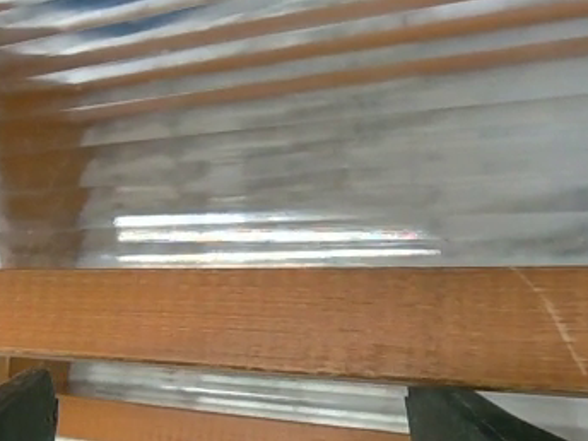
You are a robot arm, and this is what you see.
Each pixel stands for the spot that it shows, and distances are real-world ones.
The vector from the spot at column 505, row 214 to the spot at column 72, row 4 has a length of 0.257 meters.
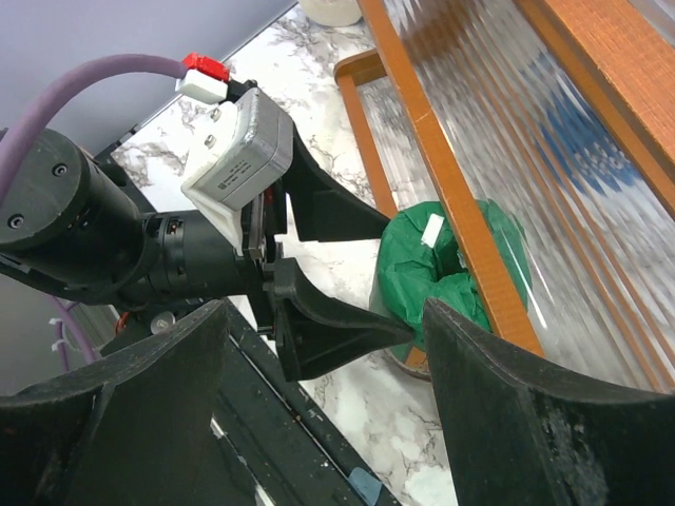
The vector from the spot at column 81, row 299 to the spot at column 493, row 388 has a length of 0.236 meters.
